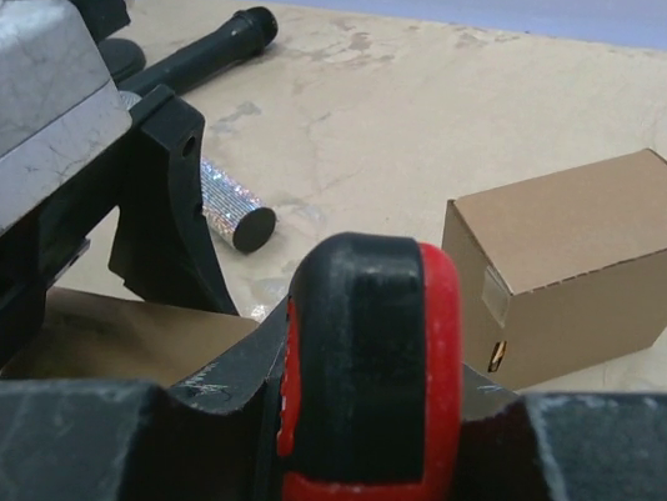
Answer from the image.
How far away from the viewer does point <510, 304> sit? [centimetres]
19.6
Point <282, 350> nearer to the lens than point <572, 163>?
Yes.
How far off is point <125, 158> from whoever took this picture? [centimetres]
15.8
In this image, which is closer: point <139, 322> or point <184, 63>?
point <139, 322>
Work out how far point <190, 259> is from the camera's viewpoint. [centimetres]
18.5
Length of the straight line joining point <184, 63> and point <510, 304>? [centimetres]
44.4
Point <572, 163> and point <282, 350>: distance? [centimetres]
37.1
